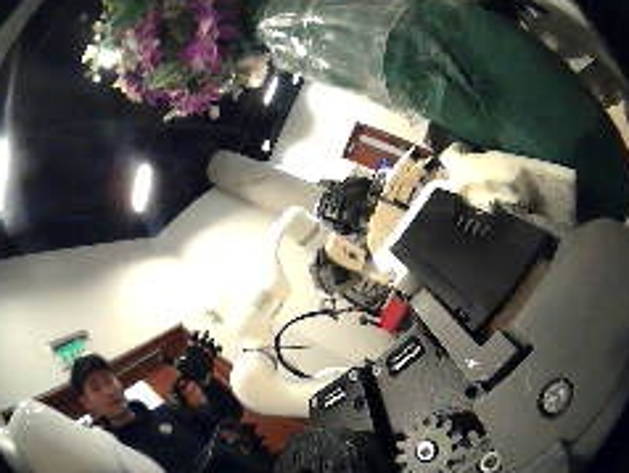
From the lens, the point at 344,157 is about 391 cm away.
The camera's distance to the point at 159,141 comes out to 203 cm.
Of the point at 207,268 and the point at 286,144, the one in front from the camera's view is the point at 207,268.
